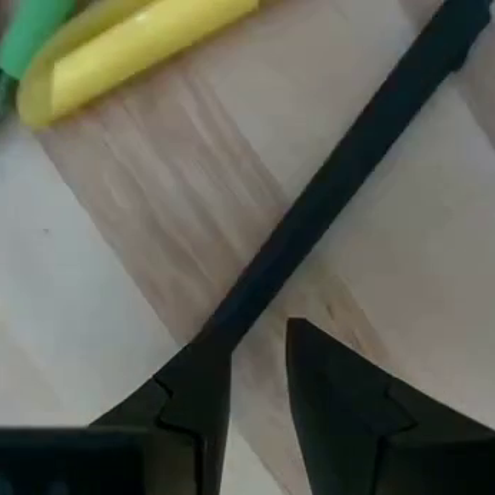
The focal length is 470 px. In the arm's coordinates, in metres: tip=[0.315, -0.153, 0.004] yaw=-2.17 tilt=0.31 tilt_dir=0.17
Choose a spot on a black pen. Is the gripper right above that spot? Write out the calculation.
Black pen: pixel (344, 170)
Spot straight below the gripper: (266, 330)
Error right in the image ≈ 0.019 m
Error up in the image ≈ 0.040 m
Image right, in the arm's axes = (cos(yaw), sin(yaw)) = (cos(-2.17), sin(-2.17)) = (-0.564, -0.826)
Image up, in the arm's axes = (-sin(yaw), cos(yaw)) = (0.826, -0.564)
Move = error right × image right + error up × image up = 0.019 × (-0.564, -0.826) + 0.040 × (0.826, -0.564) = (0.022, -0.038) m
New position = tip + move = (0.315, -0.153) + (0.022, -0.038) = (0.337, -0.191) m
Distance to move = √(0.022² + (-0.038)²) = 0.044 m
Lined up (within 0.02 m)? 0.044 ≥ 0.02, so no
